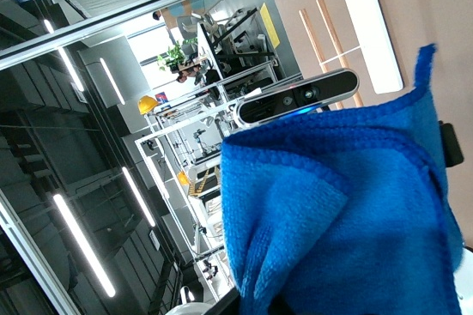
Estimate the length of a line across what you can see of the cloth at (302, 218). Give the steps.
Physical span ≈ 9.3 cm
Endpoints: (225, 228), (446, 200)
Span in the image = √((446 - 225)² + (228 - 200)²) = 223 px
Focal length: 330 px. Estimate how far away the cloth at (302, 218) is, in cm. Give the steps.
Depth = focal length × physical span / span in the image = 330 × 9.3 / 223 = 13.8 cm
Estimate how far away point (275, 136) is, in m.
0.14
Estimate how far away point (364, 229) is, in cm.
14.4
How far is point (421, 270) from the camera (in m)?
0.14
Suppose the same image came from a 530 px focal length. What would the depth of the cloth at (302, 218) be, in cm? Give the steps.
Depth = focal length × physical span / span in the image = 530 × 9.3 / 223 = 22.1 cm
